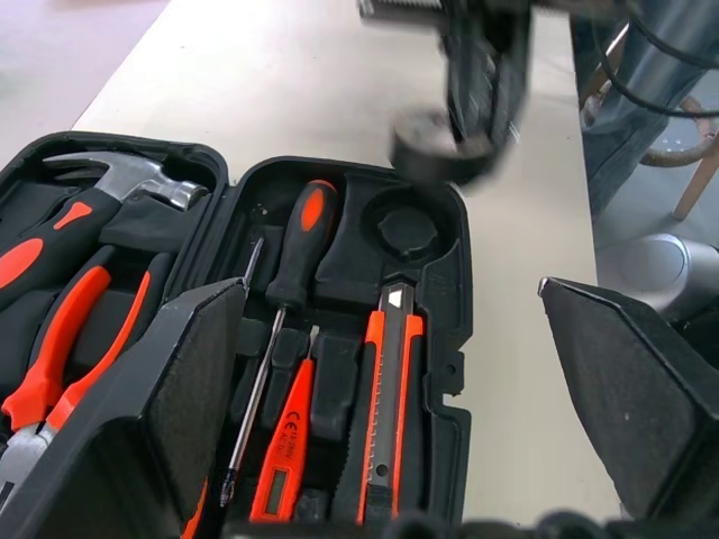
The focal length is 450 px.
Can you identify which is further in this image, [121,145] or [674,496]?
[121,145]

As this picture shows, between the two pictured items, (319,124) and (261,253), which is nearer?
(261,253)

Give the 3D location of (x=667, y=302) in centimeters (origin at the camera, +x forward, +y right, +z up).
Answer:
(39.3, 27.6, -2.8)

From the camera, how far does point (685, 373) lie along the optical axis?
6.3cm

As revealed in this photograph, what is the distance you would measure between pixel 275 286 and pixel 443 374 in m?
0.094

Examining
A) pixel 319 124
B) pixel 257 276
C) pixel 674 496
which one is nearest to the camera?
pixel 674 496

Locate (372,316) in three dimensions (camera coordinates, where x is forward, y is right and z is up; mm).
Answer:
(229, 7, -23)

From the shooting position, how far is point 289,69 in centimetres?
34.0

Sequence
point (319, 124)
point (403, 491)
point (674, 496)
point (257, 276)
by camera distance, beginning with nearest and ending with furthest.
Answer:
1. point (674, 496)
2. point (403, 491)
3. point (257, 276)
4. point (319, 124)

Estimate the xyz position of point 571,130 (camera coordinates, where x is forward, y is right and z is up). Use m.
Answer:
(0.331, 0.159, 0.106)

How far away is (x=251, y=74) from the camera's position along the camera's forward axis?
0.336m

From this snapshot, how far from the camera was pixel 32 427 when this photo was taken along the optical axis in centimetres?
19.2

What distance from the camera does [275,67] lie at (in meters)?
0.341

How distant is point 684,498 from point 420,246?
0.654ft

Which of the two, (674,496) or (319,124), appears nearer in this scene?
(674,496)

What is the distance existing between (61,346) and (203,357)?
182 millimetres

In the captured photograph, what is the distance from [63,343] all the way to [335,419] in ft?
0.450

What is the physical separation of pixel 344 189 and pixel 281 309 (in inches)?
3.57

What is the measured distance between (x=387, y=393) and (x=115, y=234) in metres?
0.174

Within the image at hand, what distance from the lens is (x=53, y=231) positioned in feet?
0.800

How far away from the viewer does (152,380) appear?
0.203ft

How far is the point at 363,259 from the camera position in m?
0.247

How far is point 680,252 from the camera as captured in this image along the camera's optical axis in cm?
40.1
